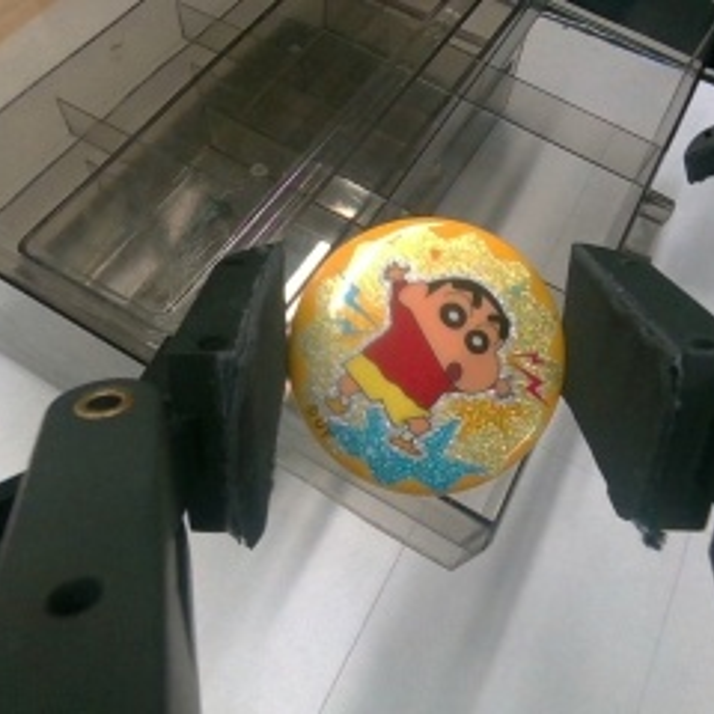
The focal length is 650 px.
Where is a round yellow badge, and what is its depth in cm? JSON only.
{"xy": [423, 361], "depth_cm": 9.3}
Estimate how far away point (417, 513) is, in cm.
15.0
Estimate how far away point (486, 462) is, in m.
0.094
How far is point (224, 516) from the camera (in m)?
0.081
